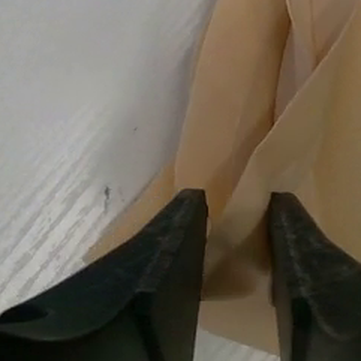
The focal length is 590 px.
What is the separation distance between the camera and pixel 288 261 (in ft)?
0.33

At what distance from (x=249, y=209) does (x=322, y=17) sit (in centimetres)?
5.0

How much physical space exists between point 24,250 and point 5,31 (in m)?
0.07

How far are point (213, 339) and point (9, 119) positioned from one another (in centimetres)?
9.8

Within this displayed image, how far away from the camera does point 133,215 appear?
0.627ft

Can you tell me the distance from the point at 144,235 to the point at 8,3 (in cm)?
11.1

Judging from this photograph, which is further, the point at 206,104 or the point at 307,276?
the point at 206,104

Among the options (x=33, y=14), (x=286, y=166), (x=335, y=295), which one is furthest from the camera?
(x=33, y=14)

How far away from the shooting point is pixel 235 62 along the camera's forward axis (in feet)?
0.50

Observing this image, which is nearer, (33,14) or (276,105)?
(276,105)

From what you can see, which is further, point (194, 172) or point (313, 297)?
point (194, 172)

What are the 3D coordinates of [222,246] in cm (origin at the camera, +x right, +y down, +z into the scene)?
(1.1, 1.6, 14.4)

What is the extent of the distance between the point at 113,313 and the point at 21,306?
0.050 feet

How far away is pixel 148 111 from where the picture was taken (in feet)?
0.63

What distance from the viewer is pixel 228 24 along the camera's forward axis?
155 mm

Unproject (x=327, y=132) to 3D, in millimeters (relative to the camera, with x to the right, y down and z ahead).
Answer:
(37, -12, 143)

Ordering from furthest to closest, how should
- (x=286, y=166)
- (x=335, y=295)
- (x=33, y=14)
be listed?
(x=33, y=14)
(x=286, y=166)
(x=335, y=295)

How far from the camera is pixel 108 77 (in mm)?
191

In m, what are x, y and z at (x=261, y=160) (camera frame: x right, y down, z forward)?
(0.020, -0.005, 0.139)

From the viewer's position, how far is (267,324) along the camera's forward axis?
0.16m

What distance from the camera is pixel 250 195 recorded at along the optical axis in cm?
14.1

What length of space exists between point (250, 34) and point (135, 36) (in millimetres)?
51

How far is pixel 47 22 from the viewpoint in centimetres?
18.9
